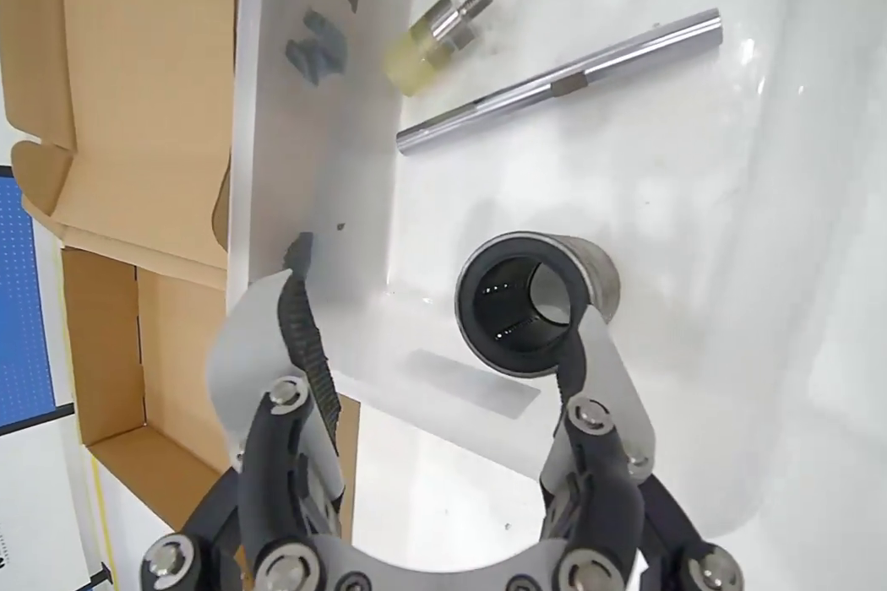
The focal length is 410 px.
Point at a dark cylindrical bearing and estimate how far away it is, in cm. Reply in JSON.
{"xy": [533, 305], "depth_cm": 19.8}
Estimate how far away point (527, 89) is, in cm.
18.7
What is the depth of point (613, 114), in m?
0.176
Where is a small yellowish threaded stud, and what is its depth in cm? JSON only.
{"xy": [432, 46], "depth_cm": 19.7}
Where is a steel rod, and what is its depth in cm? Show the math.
Location: (558, 84)
Edge pixels: (396, 138), (721, 24)
Size in pixels = √((721 − 396)² + (138 − 24)²) = 344 px
True size ≈ 15.1 cm
Distance = focal length × true size / size in pixels = 410 × 15.1 / 344 = 18.0 cm
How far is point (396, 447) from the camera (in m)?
0.268
